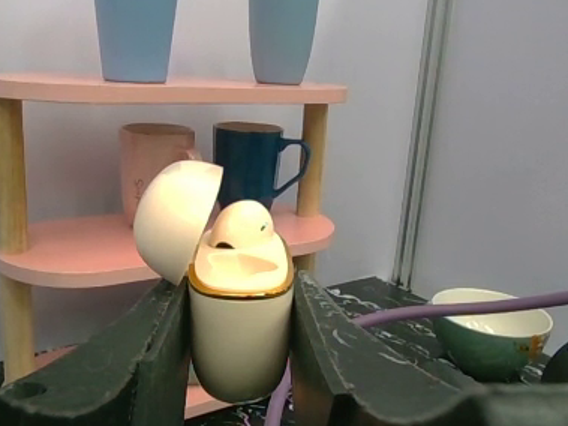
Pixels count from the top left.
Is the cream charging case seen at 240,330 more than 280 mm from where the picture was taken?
no
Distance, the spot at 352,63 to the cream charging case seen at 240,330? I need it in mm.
884
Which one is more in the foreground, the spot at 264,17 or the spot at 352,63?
spot at 264,17
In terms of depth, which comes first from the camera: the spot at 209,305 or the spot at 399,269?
spot at 209,305
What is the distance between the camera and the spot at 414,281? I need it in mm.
1138
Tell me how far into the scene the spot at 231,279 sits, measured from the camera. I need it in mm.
115
